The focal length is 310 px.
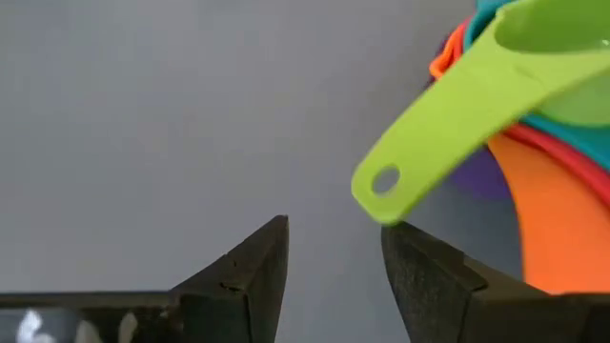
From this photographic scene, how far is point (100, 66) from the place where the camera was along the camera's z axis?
0.239m

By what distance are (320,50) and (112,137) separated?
156 mm

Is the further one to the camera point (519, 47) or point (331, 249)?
point (331, 249)

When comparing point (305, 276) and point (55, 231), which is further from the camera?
point (55, 231)

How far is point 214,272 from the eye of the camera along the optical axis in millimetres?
65

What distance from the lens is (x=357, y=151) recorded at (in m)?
0.185

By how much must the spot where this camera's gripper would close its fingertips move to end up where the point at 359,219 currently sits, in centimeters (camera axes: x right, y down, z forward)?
(1.8, 0.5, 5.9)

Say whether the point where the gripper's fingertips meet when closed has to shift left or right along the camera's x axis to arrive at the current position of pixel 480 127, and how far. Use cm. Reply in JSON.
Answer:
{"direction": "right", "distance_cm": 4.2}

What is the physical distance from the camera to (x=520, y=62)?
0.098 meters

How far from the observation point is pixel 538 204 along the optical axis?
0.350ft

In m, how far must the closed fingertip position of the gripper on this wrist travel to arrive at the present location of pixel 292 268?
0.063

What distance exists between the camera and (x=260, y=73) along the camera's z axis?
0.218 m

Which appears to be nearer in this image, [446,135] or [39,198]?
[446,135]

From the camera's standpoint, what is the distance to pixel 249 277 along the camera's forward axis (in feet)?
0.208

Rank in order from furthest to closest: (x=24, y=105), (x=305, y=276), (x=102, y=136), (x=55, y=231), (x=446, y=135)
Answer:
(x=24, y=105)
(x=102, y=136)
(x=55, y=231)
(x=305, y=276)
(x=446, y=135)

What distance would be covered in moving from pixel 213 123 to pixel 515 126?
16.8cm

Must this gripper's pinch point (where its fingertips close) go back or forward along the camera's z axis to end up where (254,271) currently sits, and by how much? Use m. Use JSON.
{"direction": "back", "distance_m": 0.044}

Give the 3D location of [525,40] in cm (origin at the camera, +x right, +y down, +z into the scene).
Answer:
(9.3, -5.7, 13.0)

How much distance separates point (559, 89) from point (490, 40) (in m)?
0.031

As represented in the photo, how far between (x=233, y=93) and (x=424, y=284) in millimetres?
180

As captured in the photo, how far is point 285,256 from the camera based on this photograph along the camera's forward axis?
9.5cm

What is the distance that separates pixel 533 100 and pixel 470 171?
82 mm

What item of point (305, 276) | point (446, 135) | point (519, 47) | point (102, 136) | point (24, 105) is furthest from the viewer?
point (24, 105)

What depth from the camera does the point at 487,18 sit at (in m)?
0.131

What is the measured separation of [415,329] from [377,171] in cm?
4.8

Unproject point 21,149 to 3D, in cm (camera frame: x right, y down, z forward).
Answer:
(-20.0, -1.8, 21.4)

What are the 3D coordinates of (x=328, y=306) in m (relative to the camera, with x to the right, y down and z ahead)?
(0.010, 0.065, 0.153)
